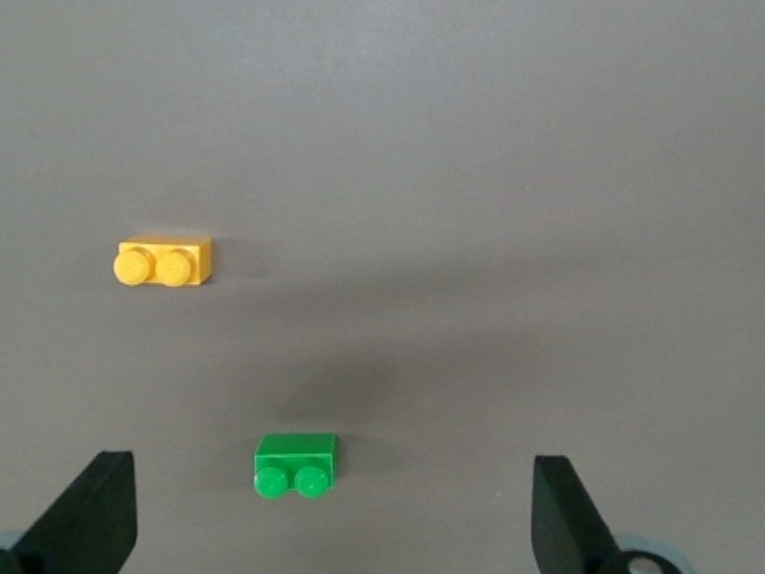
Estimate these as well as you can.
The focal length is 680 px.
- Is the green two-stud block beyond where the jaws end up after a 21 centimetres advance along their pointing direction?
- Yes
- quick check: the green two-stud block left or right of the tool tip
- Left
